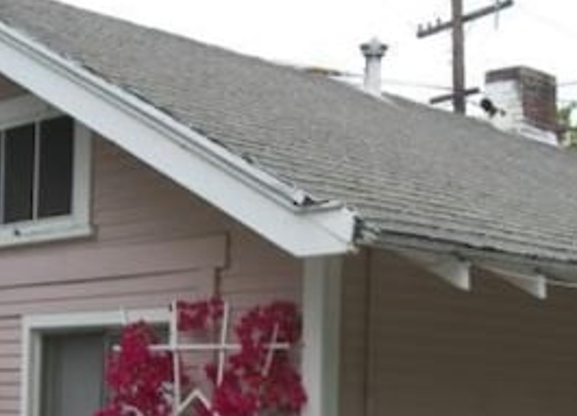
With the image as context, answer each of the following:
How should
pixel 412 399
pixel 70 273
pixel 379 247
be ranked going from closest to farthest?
pixel 379 247 < pixel 412 399 < pixel 70 273

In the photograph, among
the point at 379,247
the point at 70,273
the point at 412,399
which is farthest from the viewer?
the point at 70,273

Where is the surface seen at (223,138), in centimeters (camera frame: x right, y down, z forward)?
(-32, -34, 615)

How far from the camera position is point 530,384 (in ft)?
23.8

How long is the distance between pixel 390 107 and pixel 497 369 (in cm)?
454

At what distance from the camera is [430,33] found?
2195 cm

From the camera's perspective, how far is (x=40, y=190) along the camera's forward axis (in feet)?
26.2

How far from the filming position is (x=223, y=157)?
5.78 metres

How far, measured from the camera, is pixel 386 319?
6.35m

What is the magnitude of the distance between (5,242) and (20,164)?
52 centimetres

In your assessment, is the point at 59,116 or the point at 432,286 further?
the point at 59,116

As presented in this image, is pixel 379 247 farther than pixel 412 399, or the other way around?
pixel 412 399

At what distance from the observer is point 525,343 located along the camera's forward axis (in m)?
7.24

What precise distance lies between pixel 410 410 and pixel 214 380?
1.04 metres

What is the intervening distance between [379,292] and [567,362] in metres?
1.84

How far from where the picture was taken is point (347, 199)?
228 inches

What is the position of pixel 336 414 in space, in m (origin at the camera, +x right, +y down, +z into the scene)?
(0.23, 1.00, 5.94)

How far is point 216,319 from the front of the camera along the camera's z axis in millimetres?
6432

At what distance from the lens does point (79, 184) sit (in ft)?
25.1

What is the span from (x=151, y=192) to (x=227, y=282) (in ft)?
2.85

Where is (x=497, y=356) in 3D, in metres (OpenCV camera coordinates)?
(1.20, 0.85, 7.03)

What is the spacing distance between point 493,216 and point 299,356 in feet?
5.06
